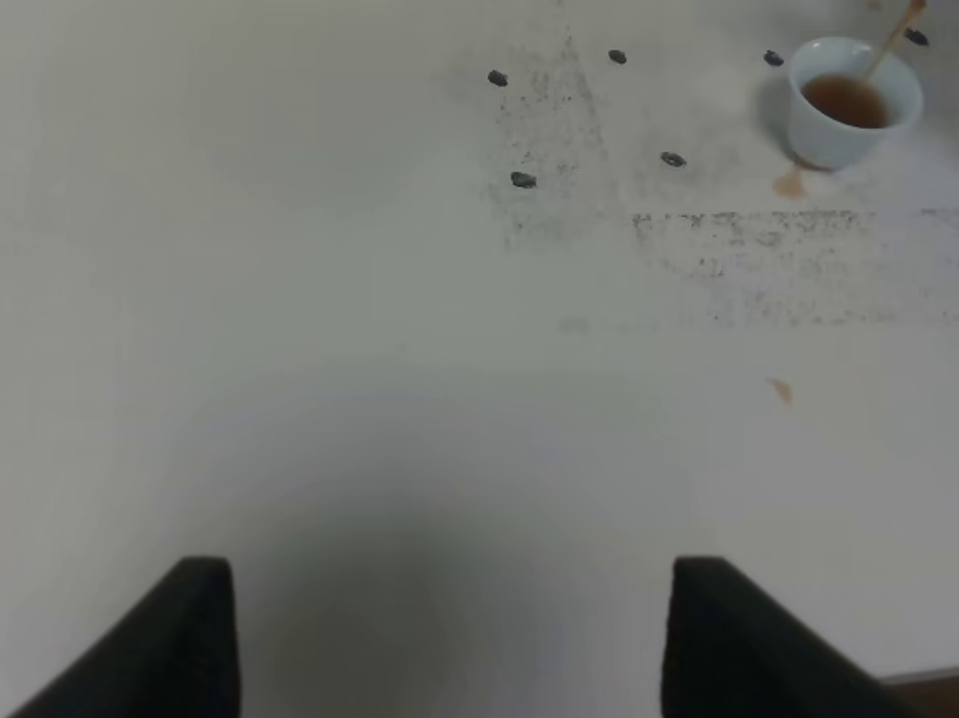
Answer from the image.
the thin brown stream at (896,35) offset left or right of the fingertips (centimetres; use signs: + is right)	+20.2
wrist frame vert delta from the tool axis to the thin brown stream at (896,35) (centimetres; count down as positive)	-2.4
